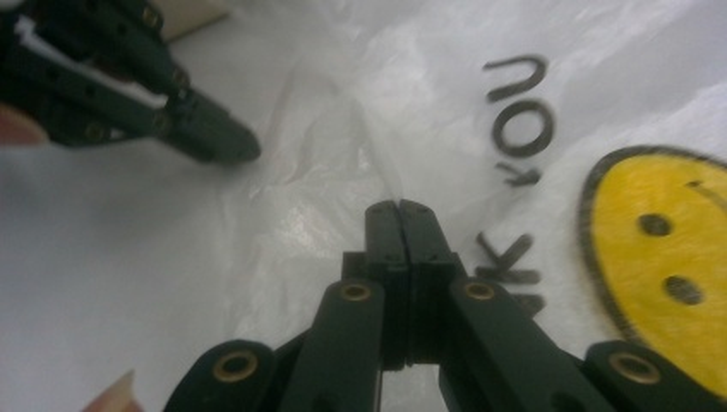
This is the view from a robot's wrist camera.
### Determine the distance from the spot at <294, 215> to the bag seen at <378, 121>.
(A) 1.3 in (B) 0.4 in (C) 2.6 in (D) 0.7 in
C

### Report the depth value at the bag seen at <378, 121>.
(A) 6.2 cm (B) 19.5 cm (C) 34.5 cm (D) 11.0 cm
B

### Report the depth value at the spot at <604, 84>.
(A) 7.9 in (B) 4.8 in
A

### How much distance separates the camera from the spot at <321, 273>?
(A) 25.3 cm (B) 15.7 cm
B

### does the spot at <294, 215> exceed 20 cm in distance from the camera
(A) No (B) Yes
A

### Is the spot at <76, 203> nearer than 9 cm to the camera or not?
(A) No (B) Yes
A

